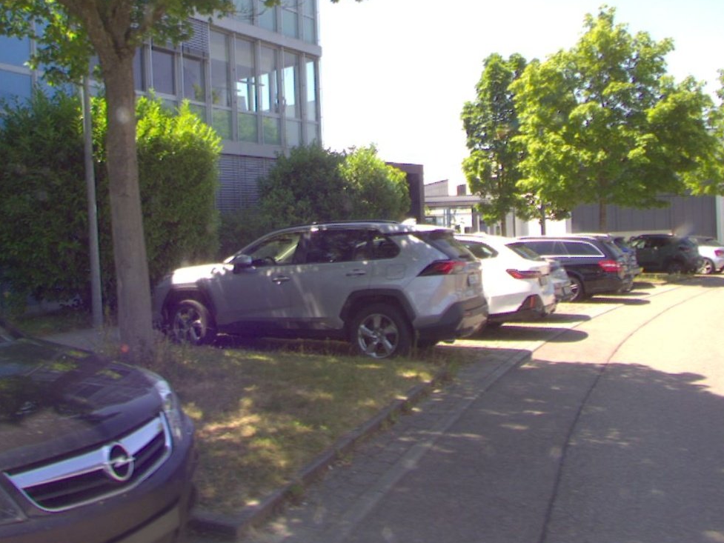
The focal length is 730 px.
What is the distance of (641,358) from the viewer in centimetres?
974

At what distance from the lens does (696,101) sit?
23718 mm

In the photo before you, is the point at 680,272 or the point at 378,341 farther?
the point at 680,272

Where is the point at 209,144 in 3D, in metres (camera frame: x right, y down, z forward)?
(-2.94, -2.35, 13.67)

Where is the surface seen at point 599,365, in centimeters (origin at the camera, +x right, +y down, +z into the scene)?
(280, 107, 909)

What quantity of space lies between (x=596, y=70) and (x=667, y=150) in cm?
353

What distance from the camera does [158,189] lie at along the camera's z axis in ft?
42.2

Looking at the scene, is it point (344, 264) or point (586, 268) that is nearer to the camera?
point (344, 264)

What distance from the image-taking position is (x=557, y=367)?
29.0 feet

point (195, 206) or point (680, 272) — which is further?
point (680, 272)

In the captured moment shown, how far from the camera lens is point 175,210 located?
42.1 ft

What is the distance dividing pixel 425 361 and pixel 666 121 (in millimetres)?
17281

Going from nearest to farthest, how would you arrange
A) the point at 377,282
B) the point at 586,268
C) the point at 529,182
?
the point at 377,282 < the point at 586,268 < the point at 529,182

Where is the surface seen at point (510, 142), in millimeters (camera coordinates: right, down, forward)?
(5902, -4988, 29763)

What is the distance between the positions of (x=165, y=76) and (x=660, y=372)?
1746cm

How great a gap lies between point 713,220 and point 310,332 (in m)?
47.5

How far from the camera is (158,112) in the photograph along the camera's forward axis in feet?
42.1

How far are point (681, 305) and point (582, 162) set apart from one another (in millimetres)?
11993

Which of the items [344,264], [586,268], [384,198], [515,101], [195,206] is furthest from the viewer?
[515,101]

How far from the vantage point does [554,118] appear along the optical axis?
26665mm

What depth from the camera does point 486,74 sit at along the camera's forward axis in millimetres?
29259

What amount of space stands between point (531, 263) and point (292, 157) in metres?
14.3

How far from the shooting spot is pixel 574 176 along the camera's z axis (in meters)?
24.8
